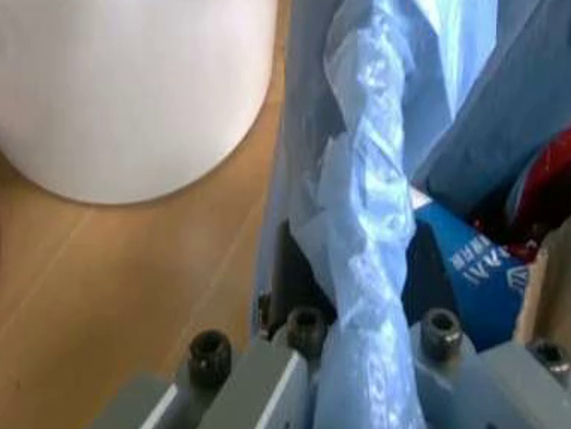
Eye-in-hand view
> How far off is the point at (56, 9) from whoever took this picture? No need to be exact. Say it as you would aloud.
Thirty-four centimetres
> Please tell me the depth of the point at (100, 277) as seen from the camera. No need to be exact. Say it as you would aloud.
Forty-nine centimetres
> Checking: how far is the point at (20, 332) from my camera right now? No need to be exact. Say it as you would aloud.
Forty-seven centimetres
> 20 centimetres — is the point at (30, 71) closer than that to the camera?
Nope
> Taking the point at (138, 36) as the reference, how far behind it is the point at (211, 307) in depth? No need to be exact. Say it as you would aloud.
Twelve centimetres
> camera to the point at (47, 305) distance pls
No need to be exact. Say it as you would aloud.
Forty-eight centimetres
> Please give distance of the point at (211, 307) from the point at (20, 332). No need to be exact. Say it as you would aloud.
Eighteen centimetres
